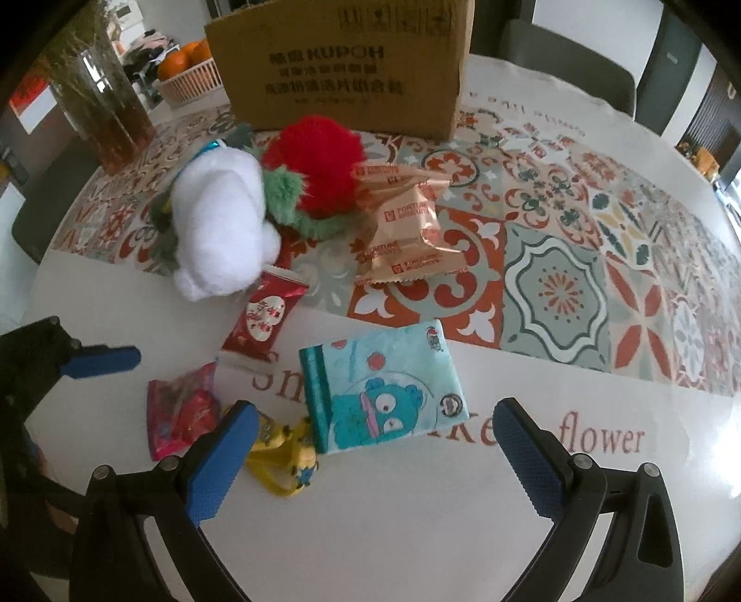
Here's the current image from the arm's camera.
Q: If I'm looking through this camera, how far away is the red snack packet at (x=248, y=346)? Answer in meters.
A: Roughly 0.151 meters
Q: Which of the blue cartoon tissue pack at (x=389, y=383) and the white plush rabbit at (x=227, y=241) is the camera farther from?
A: The blue cartoon tissue pack
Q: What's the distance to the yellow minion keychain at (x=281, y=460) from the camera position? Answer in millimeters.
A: Roughly 127 millimeters
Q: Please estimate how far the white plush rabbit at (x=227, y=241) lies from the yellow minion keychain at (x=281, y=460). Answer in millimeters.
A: Roughly 107 millimeters
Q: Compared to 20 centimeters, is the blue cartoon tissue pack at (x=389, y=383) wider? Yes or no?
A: No
